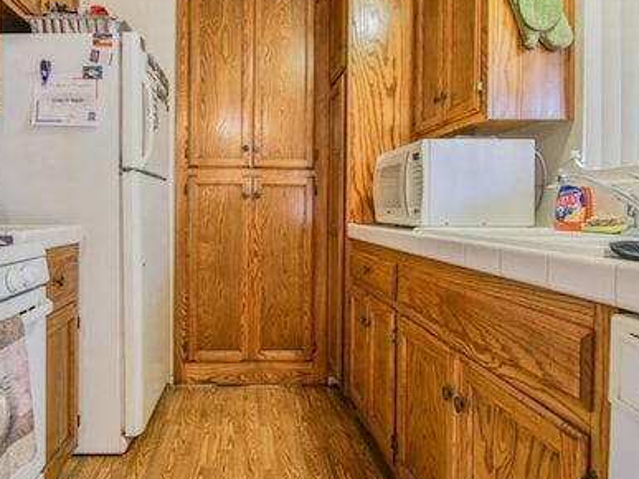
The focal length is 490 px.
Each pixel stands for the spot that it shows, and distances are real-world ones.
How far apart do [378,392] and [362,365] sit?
0.83ft

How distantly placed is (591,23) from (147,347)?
2.05m

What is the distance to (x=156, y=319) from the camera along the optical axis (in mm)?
2213

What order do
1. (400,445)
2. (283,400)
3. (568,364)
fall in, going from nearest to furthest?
(568,364)
(400,445)
(283,400)

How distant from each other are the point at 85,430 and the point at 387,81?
202 cm

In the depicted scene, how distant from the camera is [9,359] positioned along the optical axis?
38.5 inches

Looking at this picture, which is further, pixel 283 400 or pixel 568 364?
pixel 283 400

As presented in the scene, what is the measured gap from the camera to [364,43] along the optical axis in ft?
7.66

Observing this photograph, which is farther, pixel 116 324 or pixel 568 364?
pixel 116 324

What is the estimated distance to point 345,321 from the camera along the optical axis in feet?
8.06

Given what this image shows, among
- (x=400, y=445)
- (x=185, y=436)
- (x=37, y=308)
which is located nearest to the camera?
(x=37, y=308)

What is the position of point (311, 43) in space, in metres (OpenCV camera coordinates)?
(-0.06, -1.11, 2.75)

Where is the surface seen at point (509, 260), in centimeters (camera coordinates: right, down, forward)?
(36, 4, 100)

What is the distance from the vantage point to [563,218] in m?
1.70

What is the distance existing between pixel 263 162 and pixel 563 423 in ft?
6.92

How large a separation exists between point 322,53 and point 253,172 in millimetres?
783

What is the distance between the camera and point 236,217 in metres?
2.71

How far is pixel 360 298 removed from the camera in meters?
2.19

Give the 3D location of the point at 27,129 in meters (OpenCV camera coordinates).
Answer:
(-1.13, -0.42, 1.74)

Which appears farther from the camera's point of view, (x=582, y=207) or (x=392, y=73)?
(x=392, y=73)

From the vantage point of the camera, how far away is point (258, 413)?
94.4 inches

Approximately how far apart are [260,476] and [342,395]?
877mm

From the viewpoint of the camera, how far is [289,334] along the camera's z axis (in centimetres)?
278
